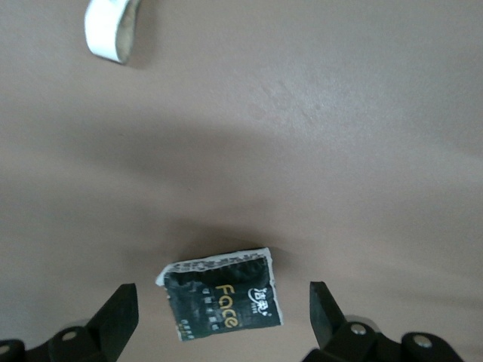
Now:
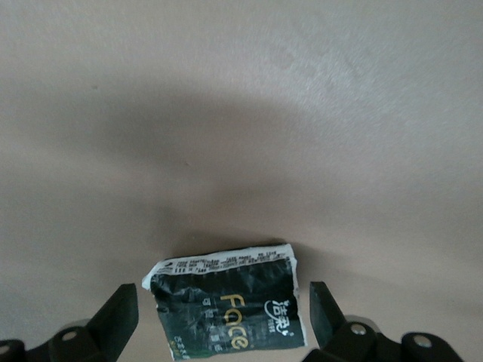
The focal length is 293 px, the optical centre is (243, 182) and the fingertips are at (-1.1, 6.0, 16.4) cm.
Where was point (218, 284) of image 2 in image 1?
[214, 278]
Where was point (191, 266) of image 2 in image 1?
[193, 266]
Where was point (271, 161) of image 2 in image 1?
[251, 185]
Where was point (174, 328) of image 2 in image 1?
[182, 313]
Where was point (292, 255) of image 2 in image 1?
[269, 255]
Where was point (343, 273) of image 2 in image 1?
[312, 270]
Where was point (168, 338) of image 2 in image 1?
[177, 322]
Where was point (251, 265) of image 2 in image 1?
[238, 263]
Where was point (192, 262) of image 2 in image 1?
[194, 263]
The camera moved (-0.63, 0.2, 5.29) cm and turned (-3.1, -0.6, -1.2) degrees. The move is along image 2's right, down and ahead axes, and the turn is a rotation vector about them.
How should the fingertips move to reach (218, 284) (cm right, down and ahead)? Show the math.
In image 1: (214, 278)
Lens distortion: small
Without the rotation = (214, 278) rotated by (3.1, 0.6, 1.2) degrees = (216, 260)
Parallax in y = 260 - 284 = -24 px
Pixels from centre = 260 - 182 = 78 px
Depth = (focal length · move down - pixels from centre · move ahead) / parallax = (293 · 0.2 - 78 · 5.29) / (-24) = (58.6 - 412.62) / (-24) = -354.02 / (-24) = 14.8 cm
Right of the camera = (x - centre x) · depth / focal length = (218 - 243) · 14.8 / 293 = -1.3 cm
Down from the camera = (y - centre y) · depth / focal length = (284 - 182) · 14.8 / 293 = 5.2 cm
Offset = (right, down, depth) - fingertips = (-1.3, 5.2, 14.8) - (-1.1, 6.0, 16.4) = (-0.2, -0.8, -1.6) cm
Between the fingers? yes
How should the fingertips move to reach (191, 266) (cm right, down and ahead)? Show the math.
In image 1: (193, 266)
Lens distortion: small
Without the rotation = (193, 266) rotated by (3.1, 0.6, 1.2) degrees = (195, 248)
Parallax in y = 248 - 266 = -18 px
Pixels from centre = 248 - 182 = 66 px
Depth = (focal length · move down - pixels from centre · move ahead) / parallax = (293 · 0.2 - 66 · 5.29) / (-18) = (58.6 - 349.14) / (-18) = -290.54 / (-18) = 16.1 cm
Right of the camera = (x - centre x) · depth / focal length = (191 - 243) · 16.1 / 293 = -2.9 cm
Down from the camera = (y - centre y) · depth / focal length = (266 - 182) · 16.1 / 293 = 4.6 cm
Offset = (right, down, depth) - fingertips = (-2.9, 4.6, 16.1) - (-1.1, 6.0, 16.4) = (-1.8, -1.4, -0.3) cm
Between the fingers? maybe
